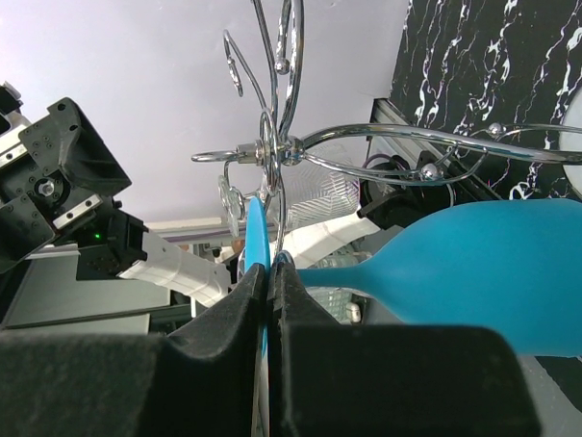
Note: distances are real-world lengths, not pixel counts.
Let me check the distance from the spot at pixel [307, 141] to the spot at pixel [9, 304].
365.1 cm
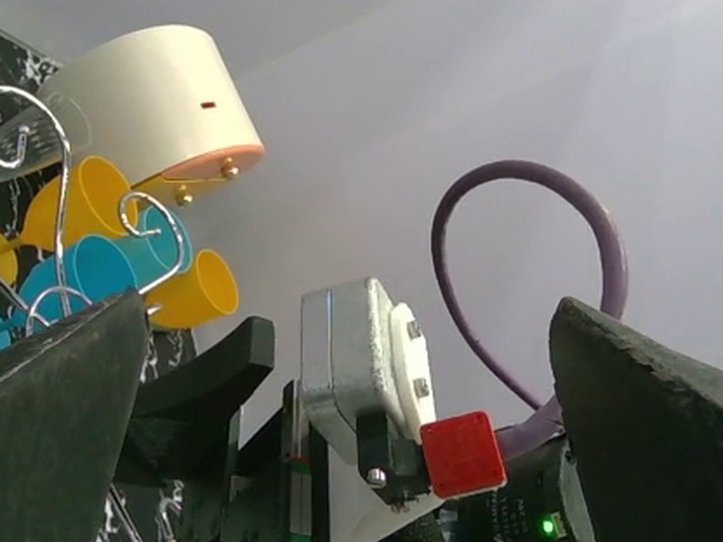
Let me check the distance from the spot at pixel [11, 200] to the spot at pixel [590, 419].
79.6 cm
